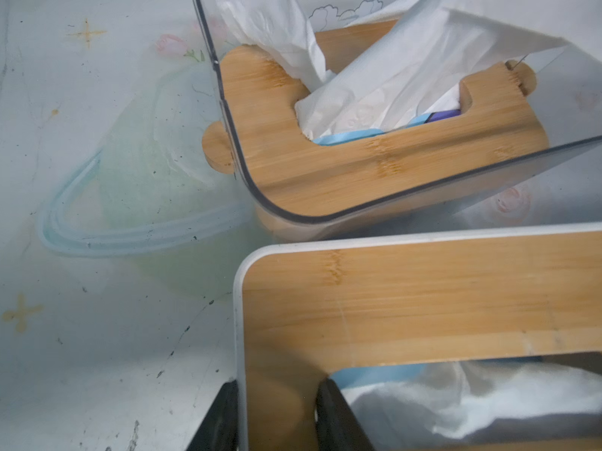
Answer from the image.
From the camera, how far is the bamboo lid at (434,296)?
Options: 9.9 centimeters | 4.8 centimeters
9.9 centimeters
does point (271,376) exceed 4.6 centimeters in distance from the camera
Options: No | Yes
Yes
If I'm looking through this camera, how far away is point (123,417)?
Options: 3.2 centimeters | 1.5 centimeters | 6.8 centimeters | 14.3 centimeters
14.3 centimeters
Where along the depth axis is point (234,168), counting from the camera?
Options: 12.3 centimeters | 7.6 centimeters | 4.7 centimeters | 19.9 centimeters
12.3 centimeters
